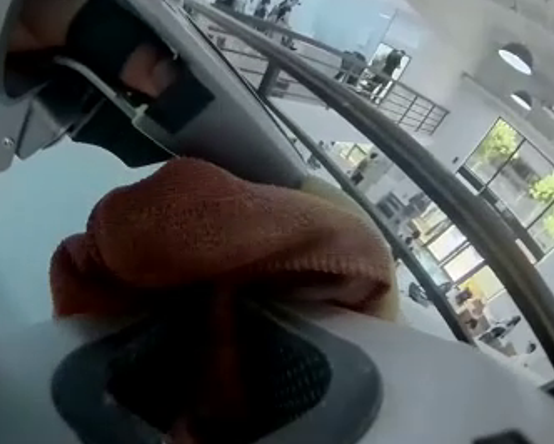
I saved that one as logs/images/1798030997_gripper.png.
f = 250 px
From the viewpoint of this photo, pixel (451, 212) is 1.9 feet away.
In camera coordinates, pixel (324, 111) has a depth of 12.1 feet.
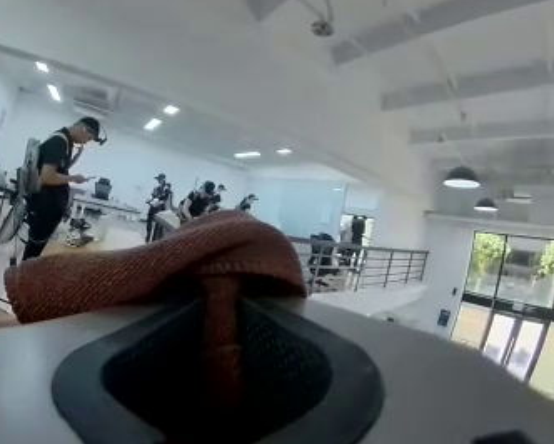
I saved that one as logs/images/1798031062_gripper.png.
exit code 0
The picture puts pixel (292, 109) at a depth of 10.5 feet.
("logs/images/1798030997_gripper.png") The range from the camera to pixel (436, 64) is 14.9 feet.
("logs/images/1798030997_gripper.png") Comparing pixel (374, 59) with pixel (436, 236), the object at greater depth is pixel (436, 236).
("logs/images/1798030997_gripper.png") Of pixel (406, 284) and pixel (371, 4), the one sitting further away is pixel (406, 284).
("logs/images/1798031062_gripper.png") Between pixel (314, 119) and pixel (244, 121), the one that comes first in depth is pixel (244, 121).
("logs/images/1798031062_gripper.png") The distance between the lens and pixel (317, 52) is 10.7 feet.
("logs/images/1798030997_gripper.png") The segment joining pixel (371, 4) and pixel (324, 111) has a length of 10.2 feet.
